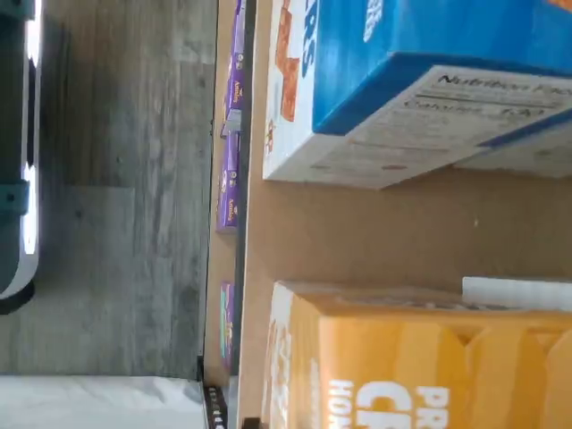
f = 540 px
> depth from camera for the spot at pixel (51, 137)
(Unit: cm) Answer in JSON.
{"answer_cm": 98.5}
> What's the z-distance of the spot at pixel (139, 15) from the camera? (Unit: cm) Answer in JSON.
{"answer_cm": 102.9}
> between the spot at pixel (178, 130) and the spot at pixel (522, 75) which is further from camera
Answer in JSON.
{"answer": "spot at pixel (178, 130)"}
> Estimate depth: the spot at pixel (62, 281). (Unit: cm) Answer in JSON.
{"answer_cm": 97.5}
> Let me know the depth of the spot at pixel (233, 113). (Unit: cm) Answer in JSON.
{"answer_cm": 80.4}
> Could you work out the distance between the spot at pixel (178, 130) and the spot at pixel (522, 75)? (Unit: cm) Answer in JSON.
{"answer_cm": 95.8}
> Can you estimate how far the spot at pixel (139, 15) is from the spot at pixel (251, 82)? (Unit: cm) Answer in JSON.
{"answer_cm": 79.8}
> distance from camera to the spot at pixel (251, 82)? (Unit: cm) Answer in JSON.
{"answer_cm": 34.2}
